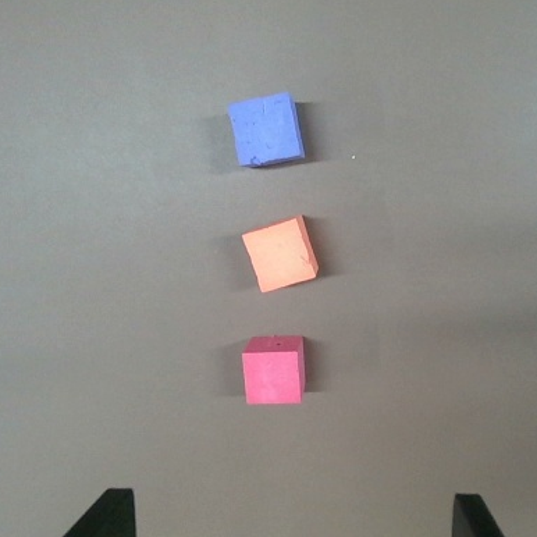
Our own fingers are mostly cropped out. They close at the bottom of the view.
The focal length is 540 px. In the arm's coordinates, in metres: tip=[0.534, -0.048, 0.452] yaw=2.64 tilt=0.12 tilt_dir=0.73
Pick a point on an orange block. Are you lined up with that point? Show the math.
Orange block: pixel (278, 248)
Where the gripper would land: (335, 293)
Offset right in the picture ≈ -0.055 m
Offset up in the picture ≈ 0.057 m
Picture right, in the arm's axes = (cos(yaw), sin(yaw)) = (cos(2.64), sin(2.64)) = (-0.877, 0.481)
Picture up, in the arm's axes = (-sin(yaw), cos(yaw)) = (-0.481, -0.877)
Move = offset right * picture right + offset up * picture up = -0.055 * (-0.877, 0.481) + 0.057 * (-0.481, -0.877) = (0.021, -0.076) m
New position = tip + move = (0.534, -0.048) + (0.021, -0.076) = (0.555, -0.124) m
Distance to move = sqrt(0.021^2 + (-0.076)^2) = 0.079 m
Lined up (within 0.02 m)? 0.079 >= 0.02, so no
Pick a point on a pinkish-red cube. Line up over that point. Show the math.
Pinkish-red cube: pixel (273, 359)
Where the gripper would land: (335, 293)
Offset right in the picture ≈ -0.067 m
Offset up in the picture ≈ -0.062 m
Picture right, in the arm's axes = (cos(yaw), sin(yaw)) = (cos(2.64), sin(2.64)) = (-0.877, 0.481)
Picture up, in the arm's axes = (-sin(yaw), cos(yaw)) = (-0.481, -0.877)
Move = offset right * picture right + offset up * picture up = -0.067 * (-0.877, 0.481) + (-0.062) * (-0.481, -0.877) = (0.089, 0.022) m
New position = tip + move = (0.534, -0.048) + (0.089, 0.022) = (0.623, -0.026) m
Distance to move = sqrt(0.089^2 + 0.022^2) = 0.092 m
Lined up to begin with (within 0.02 m)? 0.092 >= 0.02, so no
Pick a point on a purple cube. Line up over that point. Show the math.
Purple cube: pixel (263, 123)
Where the gripper would land: (335, 293)
Offset right in the picture ≈ -0.064 m
Offset up in the picture ≈ 0.177 m
Picture right, in the arm's axes = (cos(yaw), sin(yaw)) = (cos(2.64), sin(2.64)) = (-0.877, 0.481)
Picture up, in the arm's axes = (-sin(yaw), cos(yaw)) = (-0.481, -0.877)
Move = offset right * picture right + offset up * picture up = -0.064 * (-0.877, 0.481) + 0.177 * (-0.481, -0.877) = (-0.029, -0.186) m
New position = tip + move = (0.534, -0.048) + (-0.029, -0.186) = (0.505, -0.234) m
Distance to move = sqrt((-0.029)^2 + (-0.186)^2) = 0.188 m
Lined up to begin with (within 0.02 m)? 0.188 >= 0.02, so no
